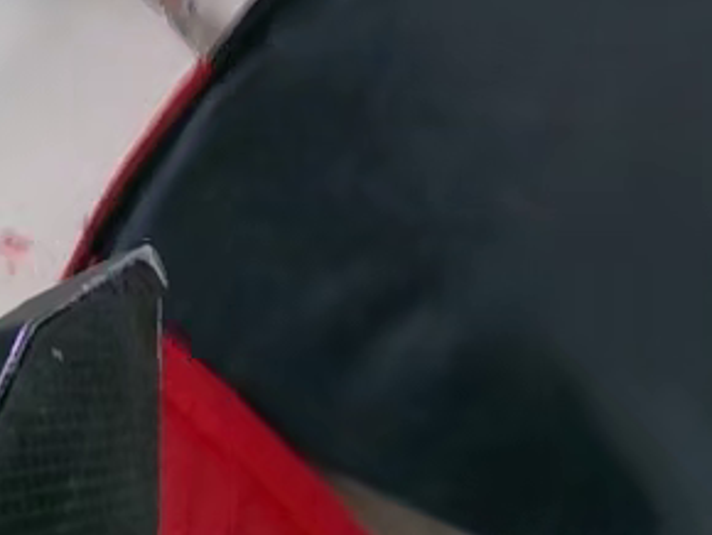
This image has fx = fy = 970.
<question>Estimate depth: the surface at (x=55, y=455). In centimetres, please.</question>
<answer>Approximately 7.8 cm</answer>
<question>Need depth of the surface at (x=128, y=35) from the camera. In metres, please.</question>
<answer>Approximately 0.261 m</answer>
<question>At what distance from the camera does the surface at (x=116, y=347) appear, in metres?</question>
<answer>Approximately 0.093 m</answer>
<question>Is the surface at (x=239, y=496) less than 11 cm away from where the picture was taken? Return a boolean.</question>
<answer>False</answer>
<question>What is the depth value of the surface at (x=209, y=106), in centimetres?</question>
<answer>Approximately 23.8 cm</answer>
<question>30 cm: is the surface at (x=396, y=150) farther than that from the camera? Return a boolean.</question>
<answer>False</answer>
